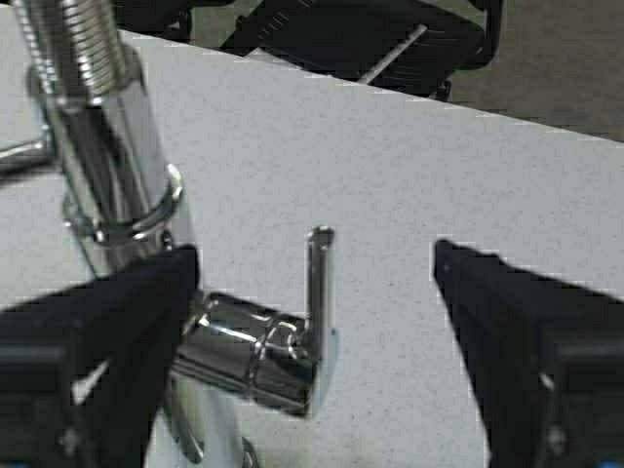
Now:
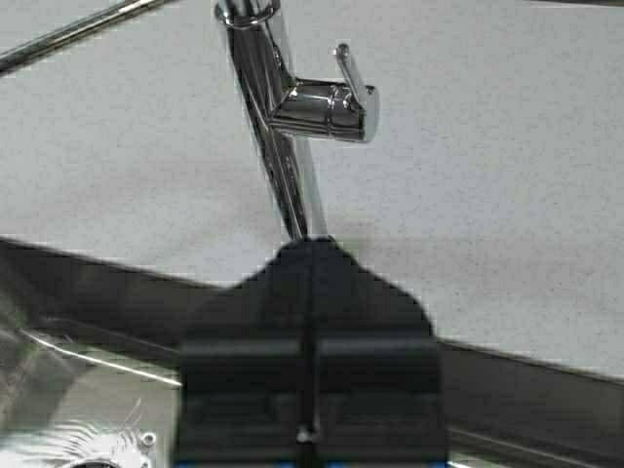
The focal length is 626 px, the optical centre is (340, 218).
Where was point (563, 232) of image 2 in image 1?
out of view
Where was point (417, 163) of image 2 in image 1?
[383, 338]
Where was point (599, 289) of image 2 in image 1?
out of view
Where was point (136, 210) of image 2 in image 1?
out of view
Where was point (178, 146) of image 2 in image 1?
[66, 264]
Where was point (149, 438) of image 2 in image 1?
out of view
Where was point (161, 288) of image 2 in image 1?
out of view
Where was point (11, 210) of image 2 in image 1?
out of view
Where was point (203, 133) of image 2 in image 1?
hidden
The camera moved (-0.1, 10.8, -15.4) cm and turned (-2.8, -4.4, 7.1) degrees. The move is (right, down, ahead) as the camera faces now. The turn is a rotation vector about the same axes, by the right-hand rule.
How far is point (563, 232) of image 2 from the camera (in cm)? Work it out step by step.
In image 1: out of view, so can't triangulate
Depth by eye ~ 52.3 cm
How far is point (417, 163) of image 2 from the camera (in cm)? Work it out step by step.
In image 1: (383, 338)
Lens distortion: small
With the camera's turn undone = (383, 338) rotated by (2.8, 4.4, -7.1) degrees = (444, 298)
Shift in y = 298 - 163 = 135 px
Pixels from centre = 298 - 218 = 80 px
Depth = (focal length * move down - pixels from centre * move ahead) / shift = (626 * 10.8 - 80 * (-15.4)) / 135 = (6760.8 - (-1232)) / 135 = 7992.8 / 135 = 59.2 cm
